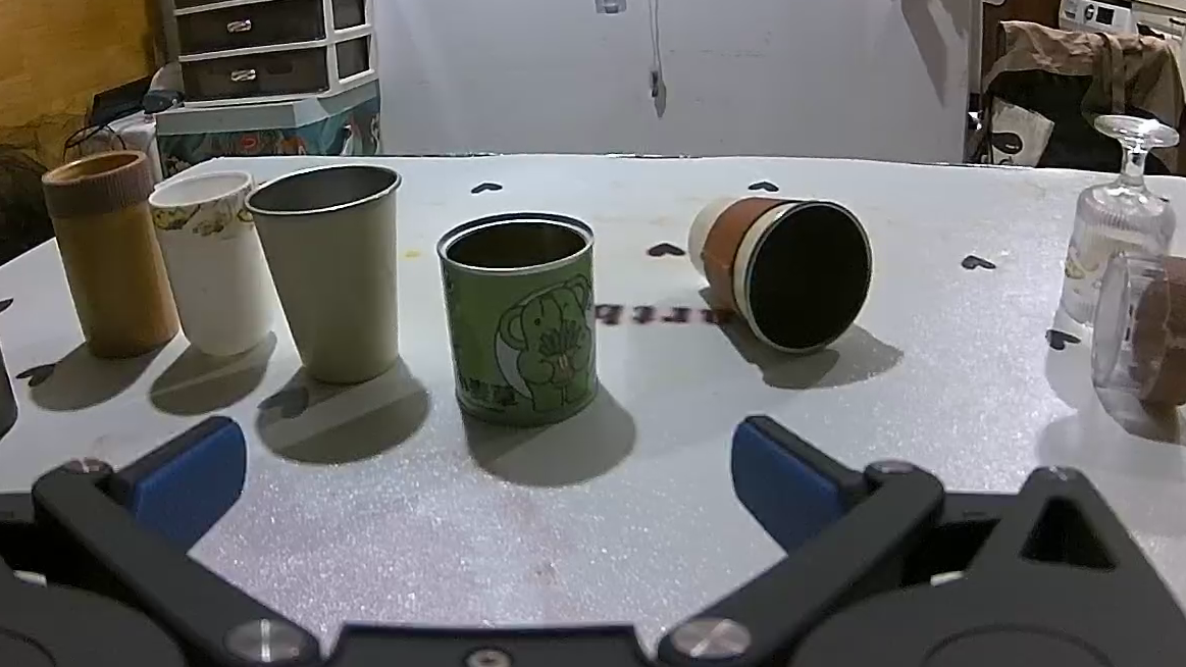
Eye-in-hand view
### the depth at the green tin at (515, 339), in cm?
33.3 centimeters from the camera.

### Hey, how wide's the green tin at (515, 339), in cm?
6.6 centimeters

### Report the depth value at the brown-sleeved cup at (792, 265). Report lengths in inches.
That's 14.9 inches.

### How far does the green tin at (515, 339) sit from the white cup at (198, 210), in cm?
~18.8 centimeters

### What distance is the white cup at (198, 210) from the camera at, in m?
I'd say 0.389 meters.

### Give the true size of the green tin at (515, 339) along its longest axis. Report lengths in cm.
About 10.5 centimeters, I think.

